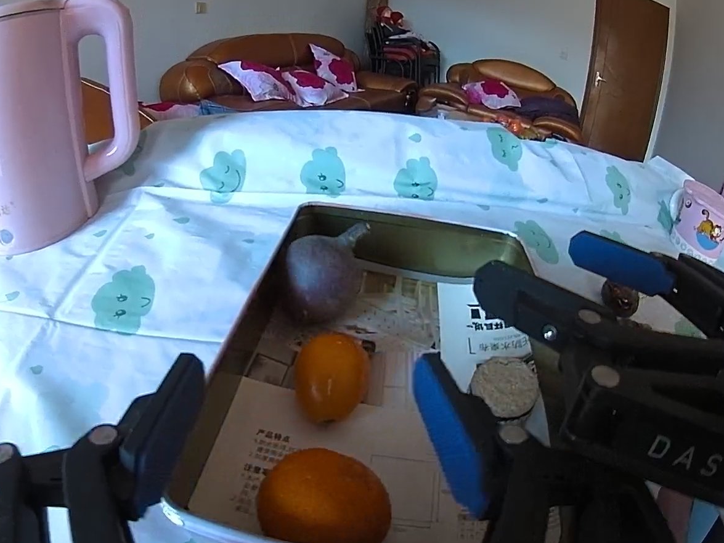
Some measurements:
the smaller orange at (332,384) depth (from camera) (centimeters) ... 15.1
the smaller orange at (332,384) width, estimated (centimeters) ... 3.2
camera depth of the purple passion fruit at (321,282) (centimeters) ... 19.9
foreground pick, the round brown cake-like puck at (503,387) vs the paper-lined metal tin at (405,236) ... round brown cake-like puck
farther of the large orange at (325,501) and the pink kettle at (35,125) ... pink kettle
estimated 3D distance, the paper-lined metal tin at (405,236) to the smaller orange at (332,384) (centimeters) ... 12.7
